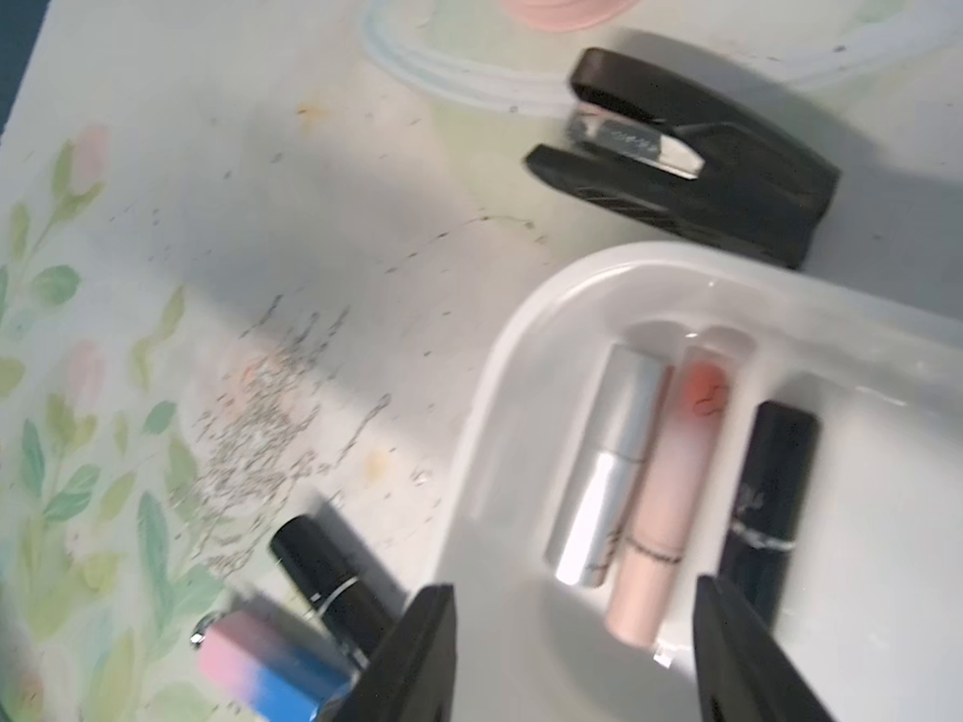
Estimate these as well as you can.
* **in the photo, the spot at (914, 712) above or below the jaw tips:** Below
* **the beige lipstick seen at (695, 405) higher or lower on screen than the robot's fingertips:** Higher
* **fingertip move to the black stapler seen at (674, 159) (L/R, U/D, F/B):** Right: 3.7 centimeters, up: 4.3 centimeters and forward: 11.9 centimeters
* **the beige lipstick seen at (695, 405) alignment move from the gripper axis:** Right: 4.3 centimeters and down: 2.3 centimeters
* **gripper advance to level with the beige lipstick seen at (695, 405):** 8.2 centimeters
